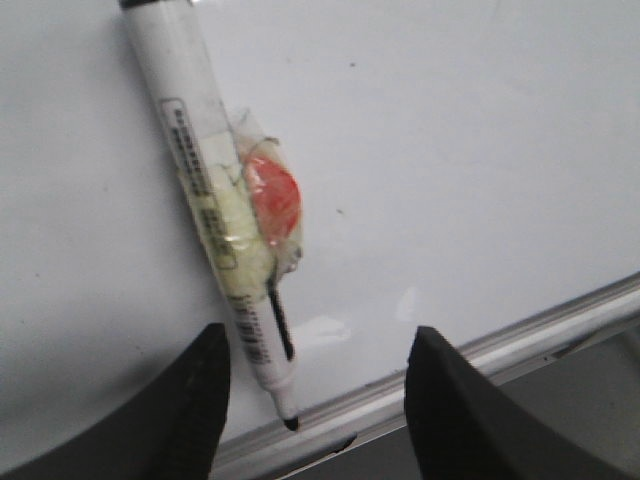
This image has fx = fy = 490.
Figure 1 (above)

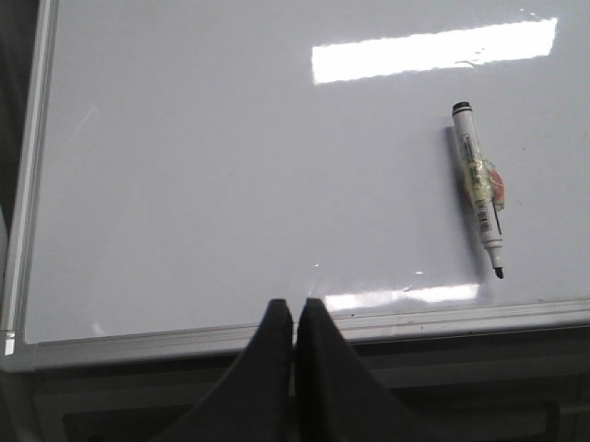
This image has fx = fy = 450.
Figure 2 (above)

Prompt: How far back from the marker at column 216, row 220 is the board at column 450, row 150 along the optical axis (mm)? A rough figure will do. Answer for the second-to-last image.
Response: It's 43 mm deeper.

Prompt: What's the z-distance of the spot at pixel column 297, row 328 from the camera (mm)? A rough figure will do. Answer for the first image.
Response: I'd say 171 mm.

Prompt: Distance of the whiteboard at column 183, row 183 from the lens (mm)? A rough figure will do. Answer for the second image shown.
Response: 372 mm.

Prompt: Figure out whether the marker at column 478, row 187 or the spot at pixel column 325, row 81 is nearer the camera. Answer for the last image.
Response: the marker at column 478, row 187

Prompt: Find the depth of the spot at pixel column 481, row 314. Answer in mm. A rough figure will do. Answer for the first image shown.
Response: 193 mm.

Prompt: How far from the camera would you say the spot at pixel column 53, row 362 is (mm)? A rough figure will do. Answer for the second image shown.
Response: Roughly 323 mm.

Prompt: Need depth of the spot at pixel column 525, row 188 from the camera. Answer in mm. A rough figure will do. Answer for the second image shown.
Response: About 359 mm from the camera.

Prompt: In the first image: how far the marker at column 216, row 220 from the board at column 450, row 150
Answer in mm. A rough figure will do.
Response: My estimate is 86 mm.

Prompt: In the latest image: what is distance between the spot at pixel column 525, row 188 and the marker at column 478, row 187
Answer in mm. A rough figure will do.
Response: Around 51 mm, point to point.

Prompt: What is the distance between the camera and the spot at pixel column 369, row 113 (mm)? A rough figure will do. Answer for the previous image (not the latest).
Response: Estimated at 155 mm.

